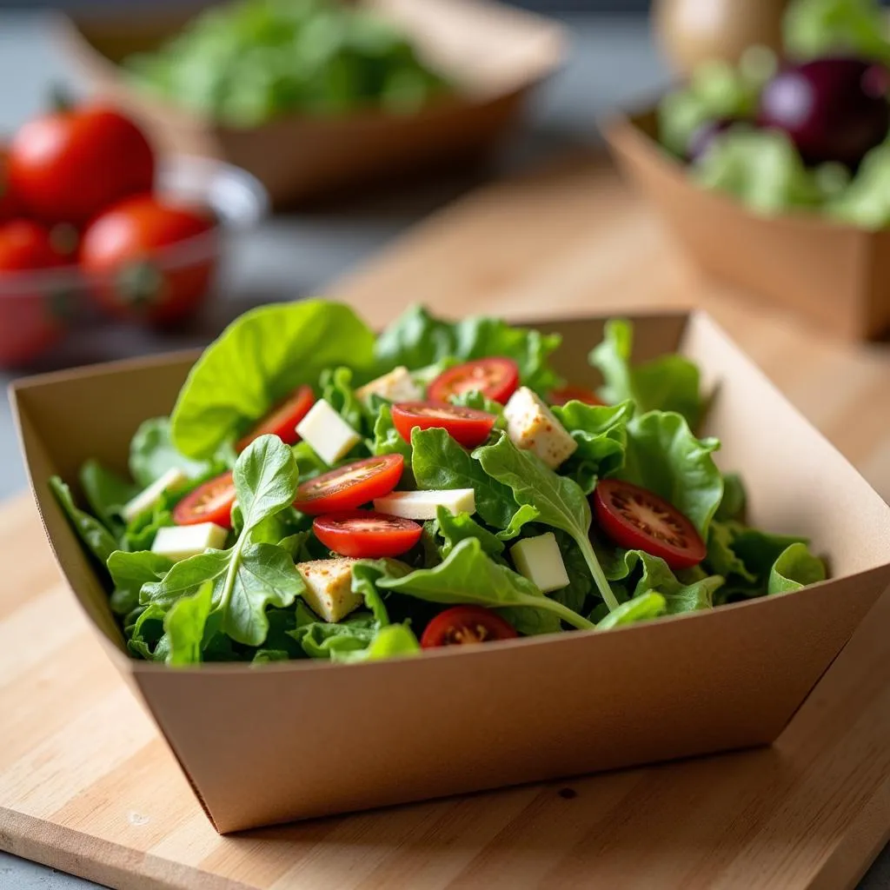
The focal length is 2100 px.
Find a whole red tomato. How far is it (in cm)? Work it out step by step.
Pixel: (78, 163)
Opposite edges: (9, 178), (149, 149)
Size in pixels = √((149 − 9)² + (178 − 149)²) = 143 px
True size ≈ 5.2 cm
Distance from the camera = focal length × true size / size in pixels = 2100 × 5.2 / 143 = 76.4 cm
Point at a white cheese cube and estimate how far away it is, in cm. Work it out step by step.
Pixel: (427, 503)
Opposite edges: (374, 506), (475, 501)
Size in pixels = √((475 − 374)² + (506 − 501)²) = 101 px
True size ≈ 2.5 cm
Distance from the camera = focal length × true size / size in pixels = 2100 × 2.5 / 101 = 52.0 cm
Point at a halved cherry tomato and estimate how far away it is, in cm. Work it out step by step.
Pixel: (349, 485)
Opposite edges: (294, 506), (404, 466)
Size in pixels = √((404 − 294)² + (506 − 466)²) = 117 px
True size ≈ 2.9 cm
Distance from the camera = focal length × true size / size in pixels = 2100 × 2.9 / 117 = 52.1 cm
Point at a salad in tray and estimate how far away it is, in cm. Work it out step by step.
Pixel: (415, 497)
Opposite edges: (63, 503), (805, 541)
Size in pixels = √((805 − 63)² + (541 − 503)²) = 743 px
True size ≈ 18.7 cm
Distance from the camera = focal length × true size / size in pixels = 2100 × 18.7 / 743 = 52.9 cm
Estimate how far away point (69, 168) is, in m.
0.76
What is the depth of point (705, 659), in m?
0.48
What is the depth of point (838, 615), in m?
0.48
